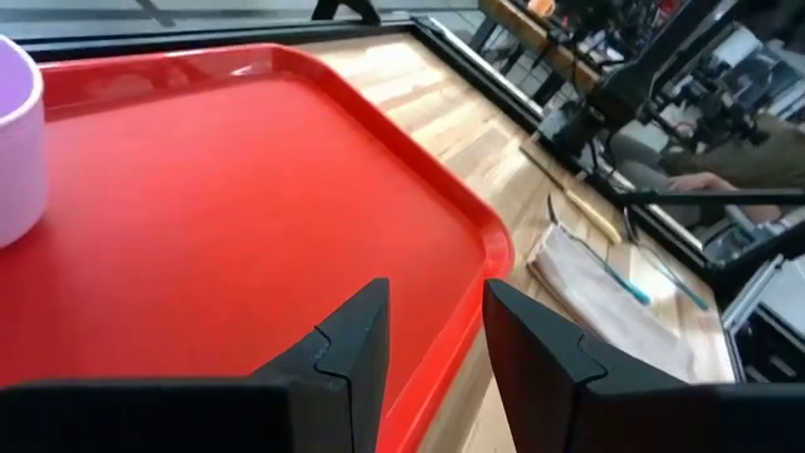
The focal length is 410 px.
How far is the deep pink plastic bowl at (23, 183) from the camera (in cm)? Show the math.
Physical size ≈ 9.2 cm
Edge pixels: (23, 50), (23, 234)
Size in pixels = 234 - 50 = 184 px
Distance from the camera = focal length × physical size / size in pixels = 410 × 9.2 / 184 = 20.5 cm
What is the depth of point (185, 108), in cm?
34.7
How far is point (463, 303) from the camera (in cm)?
36.7
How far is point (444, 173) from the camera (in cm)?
46.1
